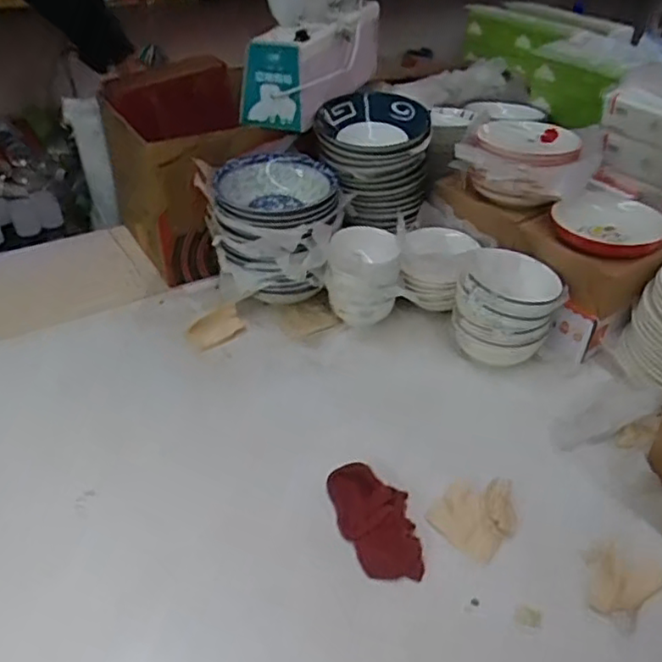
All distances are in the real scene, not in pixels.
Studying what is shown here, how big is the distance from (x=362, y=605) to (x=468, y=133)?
0.778 meters

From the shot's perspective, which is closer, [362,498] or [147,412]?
[362,498]

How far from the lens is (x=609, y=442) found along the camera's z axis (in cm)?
87.5

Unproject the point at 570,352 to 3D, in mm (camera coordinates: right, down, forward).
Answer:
(382, 33, 1014)

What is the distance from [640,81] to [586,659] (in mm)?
856

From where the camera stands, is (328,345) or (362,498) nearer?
(362,498)

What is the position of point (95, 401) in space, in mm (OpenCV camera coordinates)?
(-336, 100, 910)

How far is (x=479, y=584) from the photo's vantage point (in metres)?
0.721

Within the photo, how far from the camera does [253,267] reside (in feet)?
3.451

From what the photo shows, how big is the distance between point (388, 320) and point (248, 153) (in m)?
0.403

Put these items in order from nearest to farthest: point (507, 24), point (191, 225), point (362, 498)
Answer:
point (362, 498) < point (191, 225) < point (507, 24)

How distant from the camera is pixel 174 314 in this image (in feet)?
3.605

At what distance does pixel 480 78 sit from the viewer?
1381 mm

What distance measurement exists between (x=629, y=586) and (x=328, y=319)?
595 millimetres

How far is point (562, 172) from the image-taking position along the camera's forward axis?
101.1 cm

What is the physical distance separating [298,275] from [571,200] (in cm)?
45.7

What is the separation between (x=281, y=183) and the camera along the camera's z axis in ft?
3.625

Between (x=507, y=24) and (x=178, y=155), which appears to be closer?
(x=178, y=155)

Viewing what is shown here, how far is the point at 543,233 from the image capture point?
99.8cm

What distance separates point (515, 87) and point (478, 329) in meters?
0.716

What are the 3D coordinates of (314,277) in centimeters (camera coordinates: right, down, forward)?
(-2.7, -8.8, 104.4)

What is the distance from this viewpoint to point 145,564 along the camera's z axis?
786 mm

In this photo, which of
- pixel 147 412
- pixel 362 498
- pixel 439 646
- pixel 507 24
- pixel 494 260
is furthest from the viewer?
pixel 507 24
